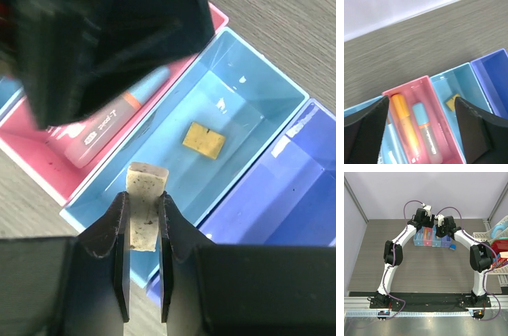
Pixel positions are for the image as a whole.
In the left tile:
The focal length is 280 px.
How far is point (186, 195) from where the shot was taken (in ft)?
0.822

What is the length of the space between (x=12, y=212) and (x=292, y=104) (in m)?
0.254

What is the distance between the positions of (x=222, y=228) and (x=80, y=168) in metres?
0.138

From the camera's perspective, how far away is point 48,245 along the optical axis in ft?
0.116

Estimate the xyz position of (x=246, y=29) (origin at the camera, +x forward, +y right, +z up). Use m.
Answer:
(0.258, 0.073, 0.129)

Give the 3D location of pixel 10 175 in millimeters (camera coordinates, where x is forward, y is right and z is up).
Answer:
(250, -150, -8)

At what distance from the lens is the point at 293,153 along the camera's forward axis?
25.1 cm

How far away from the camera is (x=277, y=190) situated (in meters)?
0.250

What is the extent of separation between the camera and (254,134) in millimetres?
235

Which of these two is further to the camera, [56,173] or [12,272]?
[56,173]

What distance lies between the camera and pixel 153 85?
0.232m

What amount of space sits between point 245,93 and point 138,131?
110 mm

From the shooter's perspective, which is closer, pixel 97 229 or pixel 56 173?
pixel 97 229

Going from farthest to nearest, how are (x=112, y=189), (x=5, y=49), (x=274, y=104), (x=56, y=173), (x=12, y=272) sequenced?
(x=112, y=189), (x=274, y=104), (x=56, y=173), (x=5, y=49), (x=12, y=272)

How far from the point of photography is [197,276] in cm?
3.6

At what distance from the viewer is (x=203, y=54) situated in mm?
191

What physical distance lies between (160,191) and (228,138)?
5.17 inches
